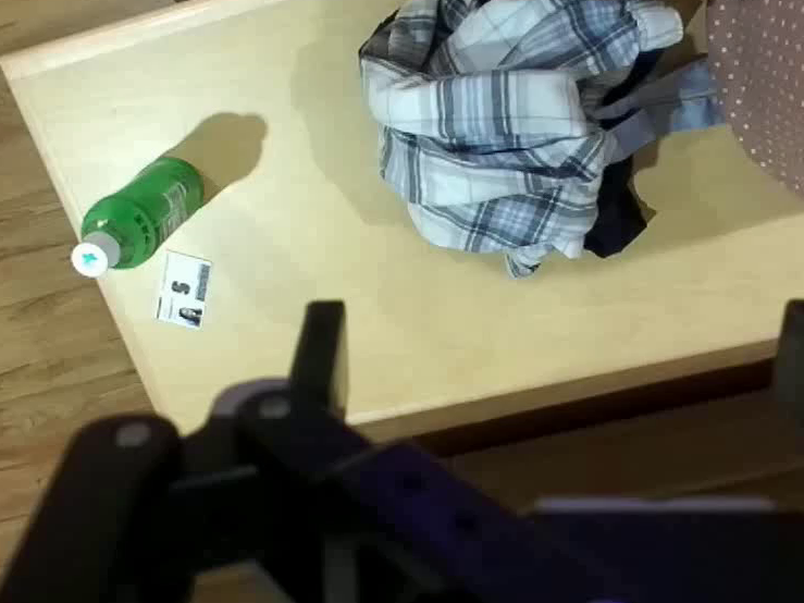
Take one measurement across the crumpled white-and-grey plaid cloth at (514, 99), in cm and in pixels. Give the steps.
Actual size ≈ 24.2 cm
Endpoints: (372, 35), (619, 146)
Size in the image = √((619 - 372)² + (146 - 35)²) = 271 px
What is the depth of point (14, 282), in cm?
142.4
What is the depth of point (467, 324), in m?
0.877
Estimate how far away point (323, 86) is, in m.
0.794
